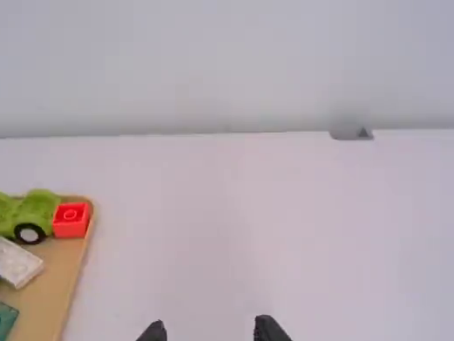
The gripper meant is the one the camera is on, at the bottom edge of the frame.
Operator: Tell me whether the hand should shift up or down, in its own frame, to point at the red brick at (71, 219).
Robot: Down.
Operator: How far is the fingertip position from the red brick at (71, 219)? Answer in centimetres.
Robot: Approx. 29.8 centimetres.
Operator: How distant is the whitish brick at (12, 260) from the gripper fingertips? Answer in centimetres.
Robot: Approx. 29.5 centimetres.
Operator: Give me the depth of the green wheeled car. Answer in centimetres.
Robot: Approx. 35.4 centimetres.
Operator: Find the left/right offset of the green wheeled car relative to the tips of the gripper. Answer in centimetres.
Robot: Left by 21.1 centimetres.
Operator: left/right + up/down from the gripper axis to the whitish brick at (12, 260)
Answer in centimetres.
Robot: Left by 18.9 centimetres, down by 10.9 centimetres.
